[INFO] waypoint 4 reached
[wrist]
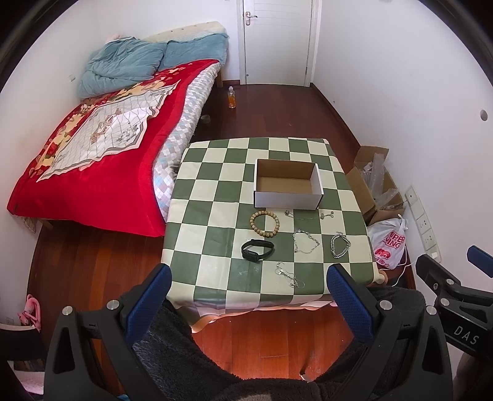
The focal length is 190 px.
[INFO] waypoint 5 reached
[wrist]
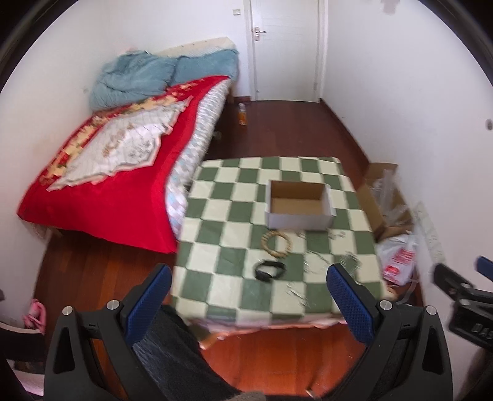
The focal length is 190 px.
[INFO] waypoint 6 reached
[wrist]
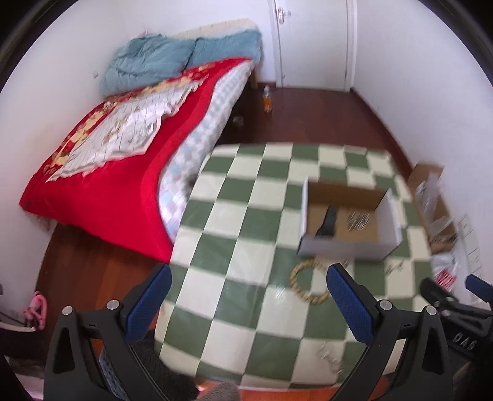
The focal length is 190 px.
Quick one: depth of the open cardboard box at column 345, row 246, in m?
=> 0.270
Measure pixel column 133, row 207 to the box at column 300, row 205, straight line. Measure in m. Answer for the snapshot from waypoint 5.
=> 0.570
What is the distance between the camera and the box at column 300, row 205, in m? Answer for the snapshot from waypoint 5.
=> 0.557
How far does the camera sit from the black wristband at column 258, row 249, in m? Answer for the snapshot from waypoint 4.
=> 0.445
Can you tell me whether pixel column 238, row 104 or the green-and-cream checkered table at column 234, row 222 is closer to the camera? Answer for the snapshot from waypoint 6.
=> green-and-cream checkered table at column 234, row 222
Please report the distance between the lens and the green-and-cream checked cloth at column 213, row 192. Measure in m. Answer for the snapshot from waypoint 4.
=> 0.546
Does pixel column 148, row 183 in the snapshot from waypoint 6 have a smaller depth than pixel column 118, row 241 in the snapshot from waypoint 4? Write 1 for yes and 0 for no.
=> 1
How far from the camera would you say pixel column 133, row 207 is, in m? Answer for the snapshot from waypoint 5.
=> 0.594
